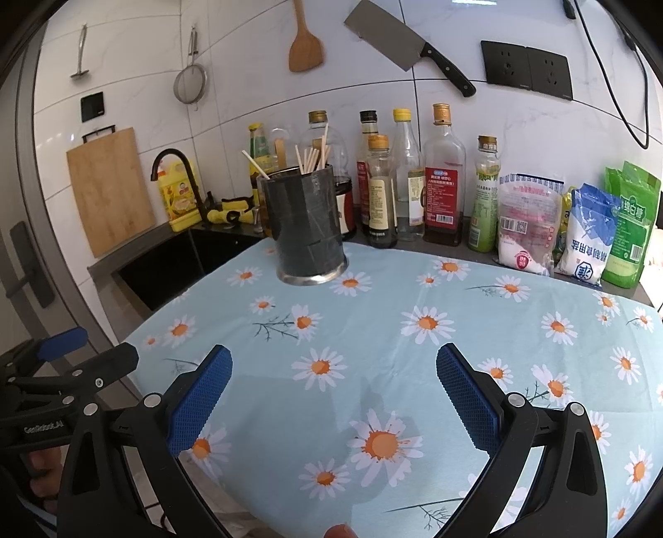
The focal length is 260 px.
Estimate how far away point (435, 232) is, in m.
0.444
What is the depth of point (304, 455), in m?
0.169
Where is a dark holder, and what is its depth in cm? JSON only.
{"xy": [308, 228], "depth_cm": 34.5}
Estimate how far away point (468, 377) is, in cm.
7.9
